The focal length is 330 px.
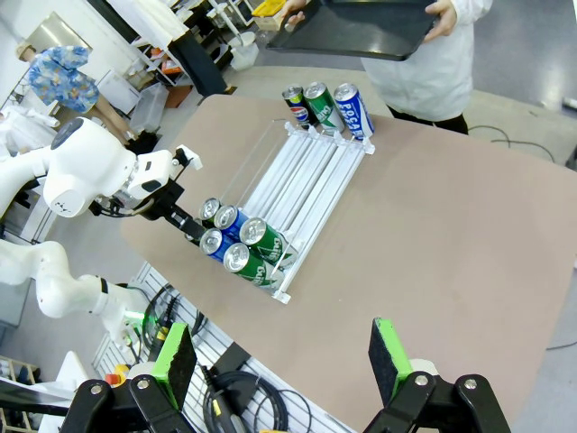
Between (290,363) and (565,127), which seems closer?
(290,363)

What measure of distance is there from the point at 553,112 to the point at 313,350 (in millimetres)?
1844

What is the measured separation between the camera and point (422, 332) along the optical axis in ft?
1.608

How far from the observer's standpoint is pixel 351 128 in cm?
69.1

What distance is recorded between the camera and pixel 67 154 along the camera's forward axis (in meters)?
0.413

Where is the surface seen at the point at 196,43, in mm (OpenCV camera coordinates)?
(-730, -1423, 2247)

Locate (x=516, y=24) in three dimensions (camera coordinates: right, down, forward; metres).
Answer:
(1.665, -1.466, 1.661)

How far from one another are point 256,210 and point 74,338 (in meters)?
2.710

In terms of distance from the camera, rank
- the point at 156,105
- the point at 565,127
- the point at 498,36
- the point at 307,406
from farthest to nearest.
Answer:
1. the point at 156,105
2. the point at 498,36
3. the point at 565,127
4. the point at 307,406

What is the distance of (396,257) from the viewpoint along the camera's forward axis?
56.6 centimetres

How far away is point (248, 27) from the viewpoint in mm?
3233

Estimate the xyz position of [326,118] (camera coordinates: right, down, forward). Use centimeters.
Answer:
(8.5, -23.8, 70.9)

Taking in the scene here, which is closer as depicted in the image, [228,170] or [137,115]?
[228,170]

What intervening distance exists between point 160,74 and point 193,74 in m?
0.988

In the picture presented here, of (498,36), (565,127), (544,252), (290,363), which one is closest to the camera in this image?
(544,252)

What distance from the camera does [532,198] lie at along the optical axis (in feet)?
1.583

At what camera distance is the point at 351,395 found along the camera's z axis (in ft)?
1.627

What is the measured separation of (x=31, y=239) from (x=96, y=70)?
238.0cm

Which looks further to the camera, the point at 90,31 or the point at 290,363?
the point at 90,31

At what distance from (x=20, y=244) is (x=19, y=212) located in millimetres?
435

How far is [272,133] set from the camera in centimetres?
86.0

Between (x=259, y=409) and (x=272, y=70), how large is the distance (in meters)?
2.579

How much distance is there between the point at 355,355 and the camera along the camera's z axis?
52.4 centimetres
